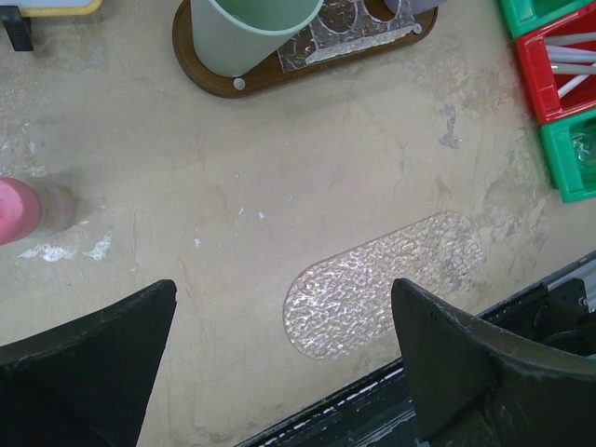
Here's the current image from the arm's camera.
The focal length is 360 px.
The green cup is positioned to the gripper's left.
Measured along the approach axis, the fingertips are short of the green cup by 16.2 centimeters.
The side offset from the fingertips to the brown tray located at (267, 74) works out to 2.4 centimeters left.
